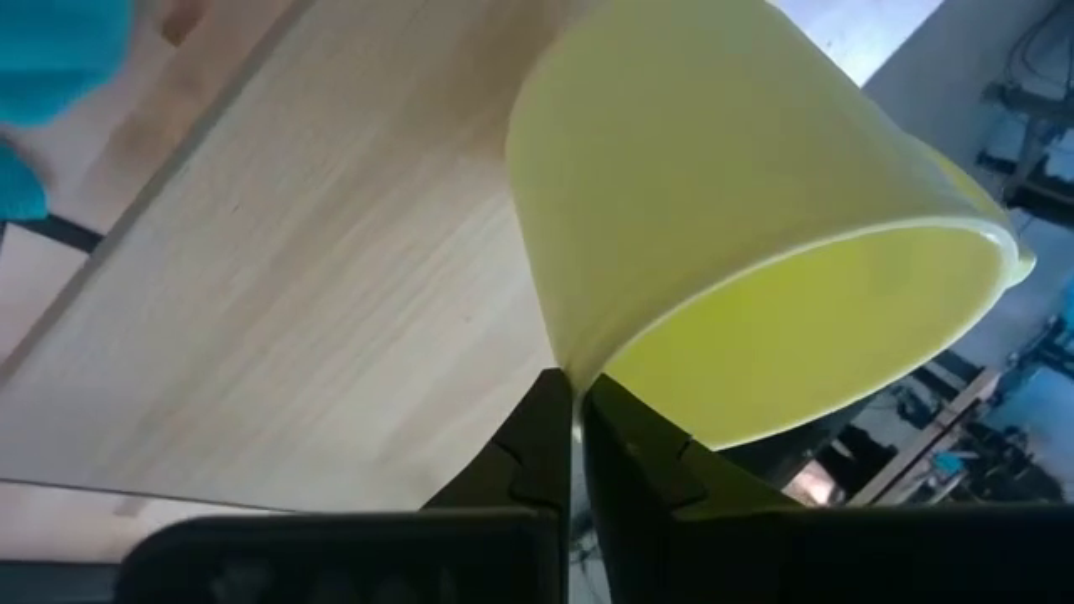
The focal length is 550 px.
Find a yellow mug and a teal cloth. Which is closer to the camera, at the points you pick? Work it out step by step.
Yellow mug: pixel (769, 249), depth ≈ 7.9 cm
Teal cloth: pixel (64, 36), depth ≈ 18.8 cm
Compare the depths: 7.9 < 18.8
Closer to the camera: yellow mug
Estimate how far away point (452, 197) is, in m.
0.17
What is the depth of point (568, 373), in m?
0.10
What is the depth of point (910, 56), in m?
2.11
